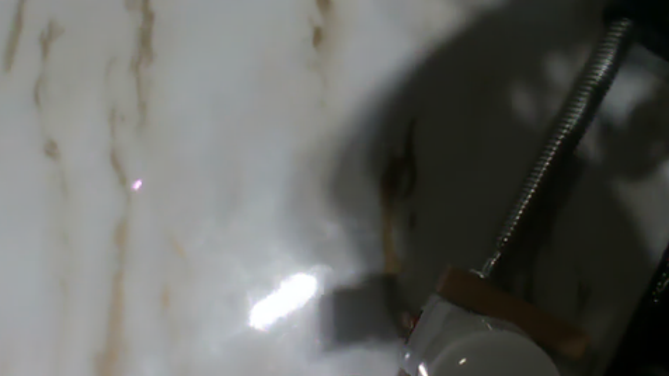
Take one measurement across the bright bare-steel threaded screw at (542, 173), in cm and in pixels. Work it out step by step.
True size ~ 14.5 cm
Edges: (486, 277), (627, 20)
Size in the image = sqrt((627 - 486)**2 + (277 - 20)**2) = 293 px
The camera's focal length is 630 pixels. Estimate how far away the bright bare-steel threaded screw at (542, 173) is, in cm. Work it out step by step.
Depth = focal length * true size / size in the image = 630 * 14.5 / 293 = 31.2 cm
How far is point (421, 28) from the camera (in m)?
0.324
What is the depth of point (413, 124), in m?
0.323
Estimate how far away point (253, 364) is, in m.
0.316
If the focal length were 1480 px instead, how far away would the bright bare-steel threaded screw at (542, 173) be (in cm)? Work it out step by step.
Depth = focal length * true size / size in the image = 1480 * 14.5 / 293 = 73.2 cm
